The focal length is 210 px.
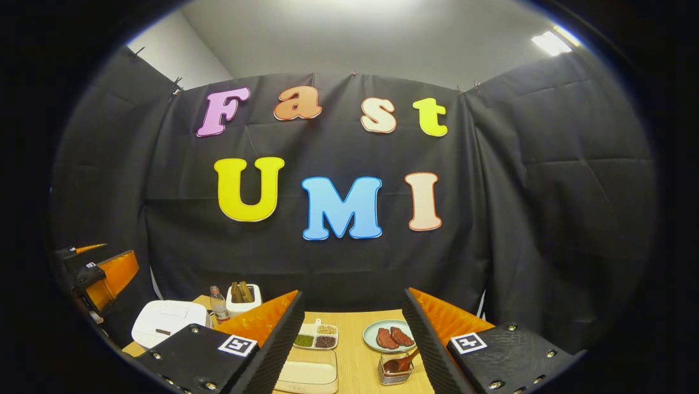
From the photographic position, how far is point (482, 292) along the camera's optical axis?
2.576ft

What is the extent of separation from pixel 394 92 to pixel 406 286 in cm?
116.5

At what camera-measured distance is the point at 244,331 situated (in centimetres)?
7.4

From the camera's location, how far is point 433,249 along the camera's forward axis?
2.841 feet

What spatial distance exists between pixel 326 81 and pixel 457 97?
0.855 meters

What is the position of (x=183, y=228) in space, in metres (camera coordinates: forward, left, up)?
(0.732, 0.800, -0.154)

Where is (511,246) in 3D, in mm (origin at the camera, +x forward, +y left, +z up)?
(693, -738, -240)

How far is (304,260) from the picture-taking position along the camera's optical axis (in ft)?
2.691

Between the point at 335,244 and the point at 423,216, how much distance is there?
1.388 feet

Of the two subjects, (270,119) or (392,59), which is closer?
(270,119)

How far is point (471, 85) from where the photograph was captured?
109.7 centimetres

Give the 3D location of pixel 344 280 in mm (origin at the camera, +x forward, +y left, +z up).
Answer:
(828, 24, -411)

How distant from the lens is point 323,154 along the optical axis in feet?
2.926

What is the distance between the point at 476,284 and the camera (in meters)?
0.795

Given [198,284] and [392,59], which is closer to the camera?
[198,284]

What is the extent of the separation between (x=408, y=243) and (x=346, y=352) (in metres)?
0.589

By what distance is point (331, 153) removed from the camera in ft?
2.943

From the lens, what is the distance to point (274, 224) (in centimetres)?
81.9

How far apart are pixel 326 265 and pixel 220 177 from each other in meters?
0.654

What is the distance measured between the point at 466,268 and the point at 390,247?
417mm

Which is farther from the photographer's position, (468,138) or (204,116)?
(468,138)
